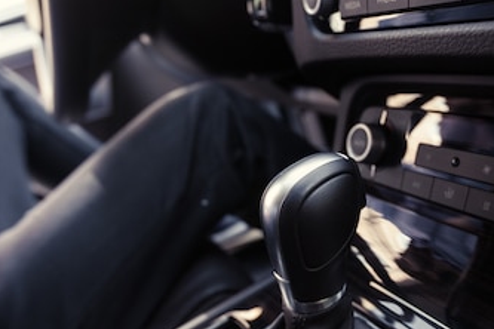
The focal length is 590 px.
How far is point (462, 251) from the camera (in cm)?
41.4
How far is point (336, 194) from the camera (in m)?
0.342
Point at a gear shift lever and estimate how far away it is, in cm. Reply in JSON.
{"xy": [312, 228], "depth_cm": 34.1}
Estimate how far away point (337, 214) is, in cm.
34.7
